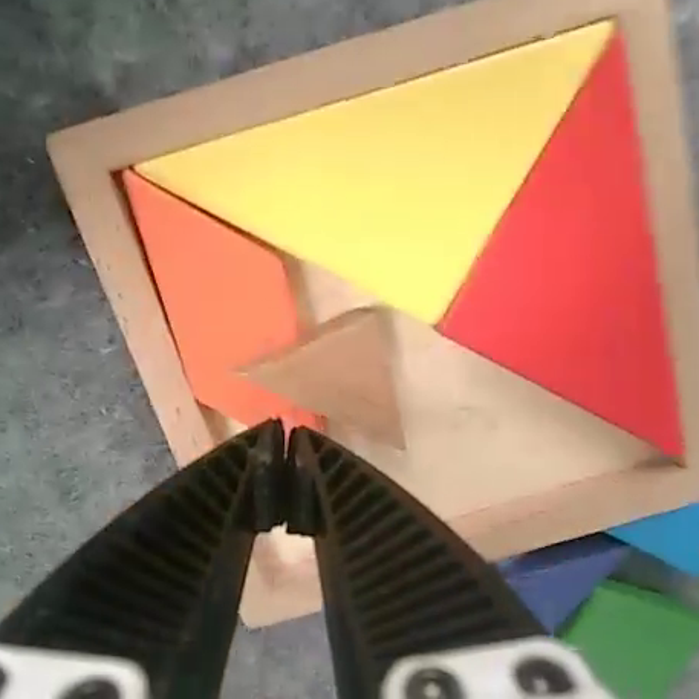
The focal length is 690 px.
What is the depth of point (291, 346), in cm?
14.5
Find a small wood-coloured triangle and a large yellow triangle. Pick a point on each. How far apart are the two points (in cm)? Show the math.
Small wood-coloured triangle: at (343, 375), depth ≈ 14.7 cm
Large yellow triangle: at (381, 164), depth ≈ 13.6 cm
Difference in the image plane ≈ 4.3 cm
Depth difference = 14.7 - 13.6 = 1.1 cm
Total distance = √(difference in the image plane² + depth difference²) = √(4.3² + 1.1²) = 4.4 cm
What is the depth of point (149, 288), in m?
0.141
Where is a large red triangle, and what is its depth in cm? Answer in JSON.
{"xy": [581, 256], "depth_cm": 14.4}
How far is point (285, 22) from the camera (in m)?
0.137
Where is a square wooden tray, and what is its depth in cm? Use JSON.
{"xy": [101, 164], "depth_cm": 13.4}
